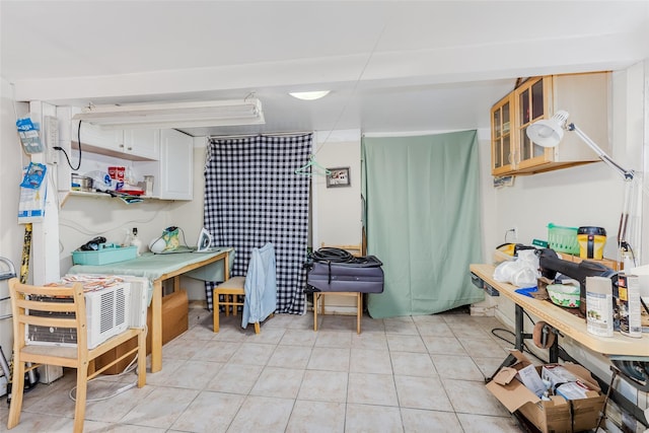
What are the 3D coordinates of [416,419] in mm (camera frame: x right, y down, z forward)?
(528, 1167, 1596)

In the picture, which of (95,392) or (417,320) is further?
(417,320)

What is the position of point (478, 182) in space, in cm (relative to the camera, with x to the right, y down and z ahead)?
(167, -38, 302)

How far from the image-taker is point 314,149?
3148mm

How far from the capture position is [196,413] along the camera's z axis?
1.64 m

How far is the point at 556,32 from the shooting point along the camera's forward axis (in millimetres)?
1408

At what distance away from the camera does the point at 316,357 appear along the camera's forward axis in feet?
7.40

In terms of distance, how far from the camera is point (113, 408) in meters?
1.68

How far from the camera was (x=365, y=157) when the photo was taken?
312 centimetres

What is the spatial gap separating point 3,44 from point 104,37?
1.92 ft

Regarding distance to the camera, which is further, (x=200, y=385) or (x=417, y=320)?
(x=417, y=320)

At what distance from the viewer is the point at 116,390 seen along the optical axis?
1.85m

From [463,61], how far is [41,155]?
9.13 ft

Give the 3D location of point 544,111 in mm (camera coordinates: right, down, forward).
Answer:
(1355, -651, 1711)

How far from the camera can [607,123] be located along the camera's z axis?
5.30 ft

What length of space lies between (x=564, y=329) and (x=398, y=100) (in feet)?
6.09

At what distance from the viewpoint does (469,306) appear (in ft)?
10.4

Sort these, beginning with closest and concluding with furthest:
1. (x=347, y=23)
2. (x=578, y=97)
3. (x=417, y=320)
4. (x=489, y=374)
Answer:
(x=347, y=23)
(x=578, y=97)
(x=489, y=374)
(x=417, y=320)

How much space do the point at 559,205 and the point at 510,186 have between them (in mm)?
739

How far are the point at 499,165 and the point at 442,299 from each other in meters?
1.53

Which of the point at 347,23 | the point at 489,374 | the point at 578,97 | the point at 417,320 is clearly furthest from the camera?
the point at 417,320

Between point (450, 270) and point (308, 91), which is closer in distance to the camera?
point (308, 91)

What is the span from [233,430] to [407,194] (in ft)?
8.33
